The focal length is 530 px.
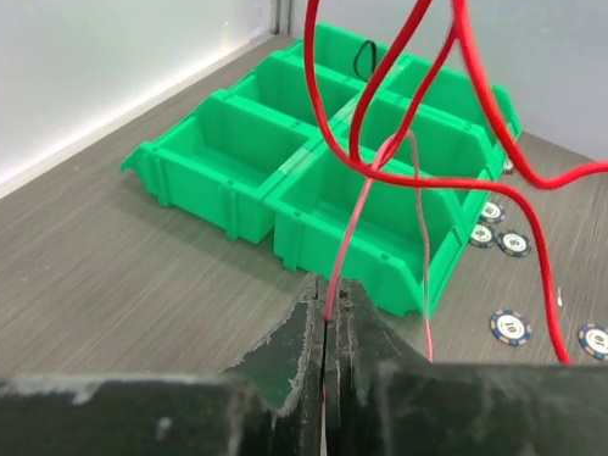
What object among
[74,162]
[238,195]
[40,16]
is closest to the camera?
[238,195]

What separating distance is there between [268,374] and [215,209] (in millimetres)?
471

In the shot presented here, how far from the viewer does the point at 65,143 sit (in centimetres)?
64.8

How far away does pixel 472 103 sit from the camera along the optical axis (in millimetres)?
693

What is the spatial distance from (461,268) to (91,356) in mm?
365

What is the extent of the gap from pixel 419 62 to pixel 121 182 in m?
0.412

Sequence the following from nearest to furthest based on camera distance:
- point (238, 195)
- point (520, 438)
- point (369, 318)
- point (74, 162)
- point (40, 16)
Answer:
point (520, 438) < point (369, 318) < point (238, 195) < point (40, 16) < point (74, 162)

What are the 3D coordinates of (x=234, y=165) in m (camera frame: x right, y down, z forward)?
(-0.081, -0.075, 0.633)

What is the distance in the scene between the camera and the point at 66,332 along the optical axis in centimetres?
47.0

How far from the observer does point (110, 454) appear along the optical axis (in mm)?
32

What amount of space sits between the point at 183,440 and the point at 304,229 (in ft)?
1.494

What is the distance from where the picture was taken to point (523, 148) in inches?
28.60

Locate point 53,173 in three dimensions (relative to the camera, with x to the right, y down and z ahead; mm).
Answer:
(-278, -61, 608)

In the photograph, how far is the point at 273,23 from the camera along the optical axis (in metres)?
0.920

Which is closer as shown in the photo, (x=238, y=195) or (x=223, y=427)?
(x=223, y=427)

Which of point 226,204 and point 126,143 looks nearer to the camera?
point 226,204

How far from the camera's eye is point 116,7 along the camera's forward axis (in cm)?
63.2

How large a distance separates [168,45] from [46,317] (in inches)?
16.48

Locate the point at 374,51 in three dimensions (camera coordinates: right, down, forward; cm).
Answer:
(10.0, -24.6, 72.7)

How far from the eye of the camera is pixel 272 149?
0.596m

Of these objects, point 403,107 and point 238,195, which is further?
point 403,107

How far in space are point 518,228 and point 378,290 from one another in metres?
0.222

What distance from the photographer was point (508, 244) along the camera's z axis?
580 mm
